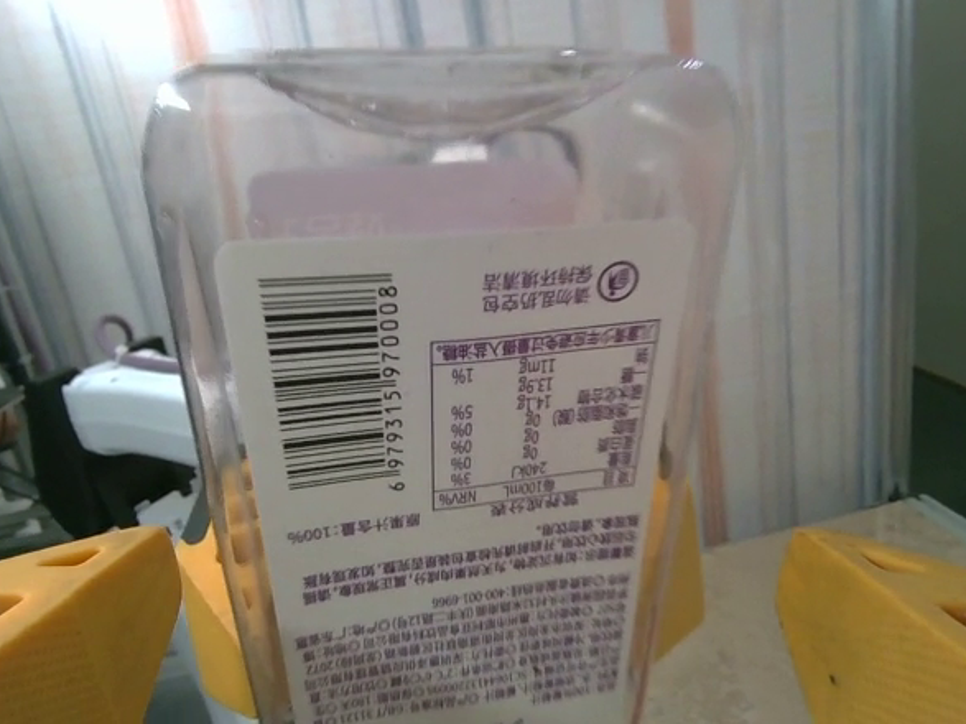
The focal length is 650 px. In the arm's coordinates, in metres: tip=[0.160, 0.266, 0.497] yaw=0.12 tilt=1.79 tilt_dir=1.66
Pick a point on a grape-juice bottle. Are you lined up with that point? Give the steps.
Grape-juice bottle: at (443, 117)
Spot straight below the gripper: (476, 558)
Error right in the image ≈ 0.006 m, after correcting for the viewing angle (in raw pixels, the point is left of the landing spot)
Error up in the image ≈ -0.011 m, after correcting for the viewing angle (in raw pixels, the point is above the landing spot)
Image right, in the arm's axes = (cos(yaw), sin(yaw)) = (cos(0.12), sin(0.12)) = (0.993, 0.120)
Image up, in the arm's axes = (-sin(yaw), cos(yaw)) = (-0.120, 0.993)
Move = error right × image right + error up × image up = 0.006 × (0.993, 0.120) + (-0.011) × (-0.120, 0.993) = (0.007, -0.010) m
New position = tip + move = (0.160, 0.266) + (0.007, -0.010) = (0.167, 0.256) m
Length of the move = √(0.007² + (-0.010)²) = 0.012 m
Lined up (within 0.02 m)? 0.012 < 0.02, so yes
